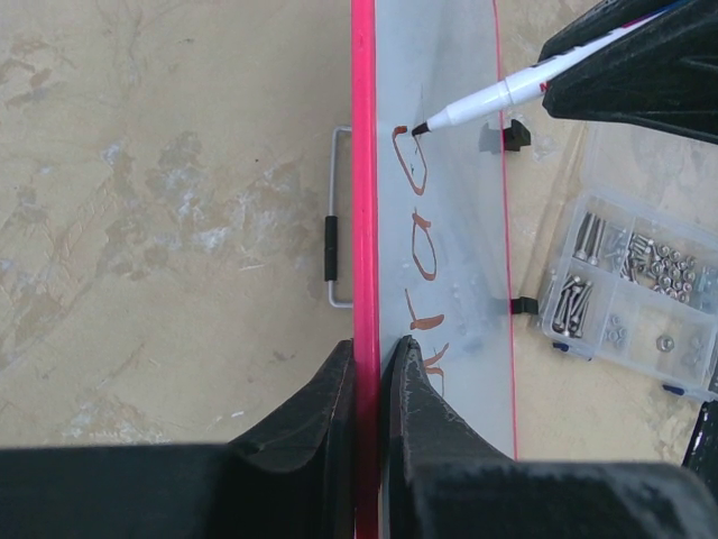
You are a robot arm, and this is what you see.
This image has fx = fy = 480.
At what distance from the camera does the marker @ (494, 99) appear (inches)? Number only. 6
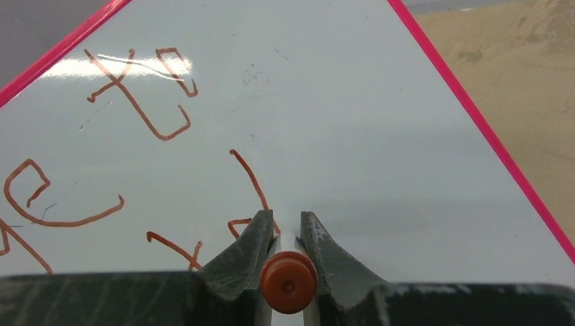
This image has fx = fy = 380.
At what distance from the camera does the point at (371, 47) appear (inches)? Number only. 6
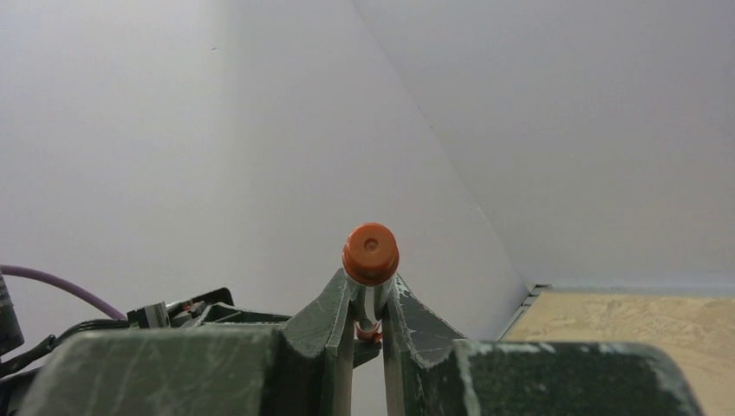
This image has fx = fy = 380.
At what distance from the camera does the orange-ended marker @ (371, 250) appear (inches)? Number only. 4
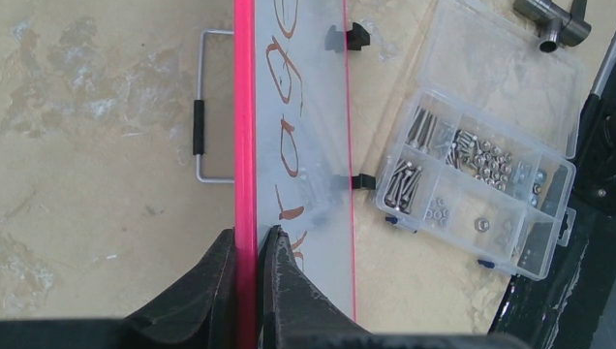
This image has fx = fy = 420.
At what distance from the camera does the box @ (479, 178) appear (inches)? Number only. 18
